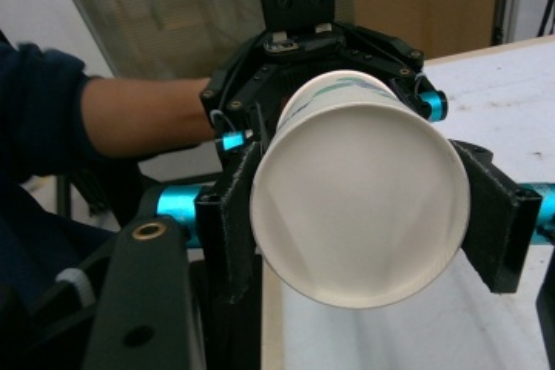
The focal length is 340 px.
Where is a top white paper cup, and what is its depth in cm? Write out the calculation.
Position in the image: (359, 211)
Edge pixels: (285, 279), (422, 119)
Size in pixels = √((422 - 285)² + (279 - 119)²) = 211 px
Physical size ≈ 5.4 cm
Distance from the camera = focal length × physical size / size in pixels = 340 × 5.4 / 211 = 8.7 cm
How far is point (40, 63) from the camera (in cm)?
31.5
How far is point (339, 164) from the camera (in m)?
0.079
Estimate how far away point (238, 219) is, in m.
0.080
